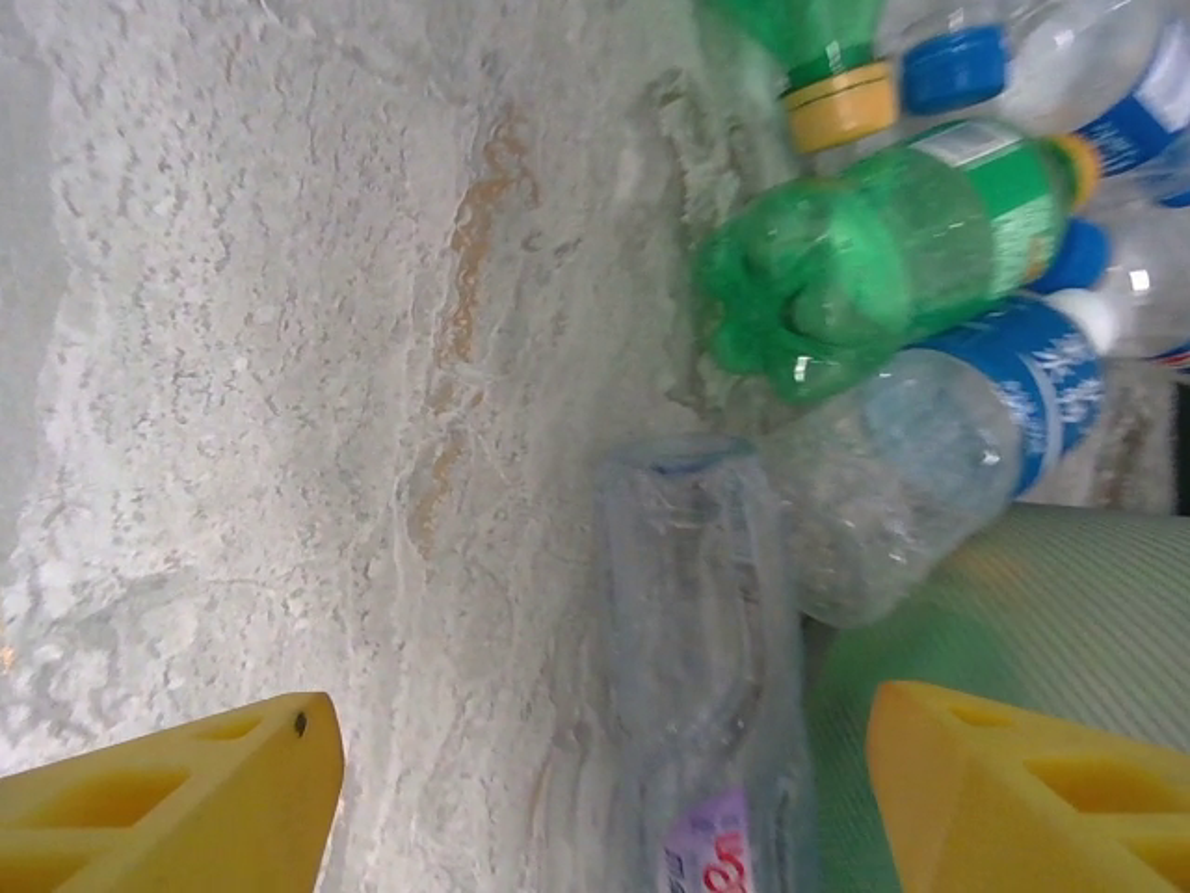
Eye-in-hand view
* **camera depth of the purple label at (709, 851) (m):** 0.188
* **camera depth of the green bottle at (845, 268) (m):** 0.188
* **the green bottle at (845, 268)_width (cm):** 5.5
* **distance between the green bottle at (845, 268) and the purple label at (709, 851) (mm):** 156
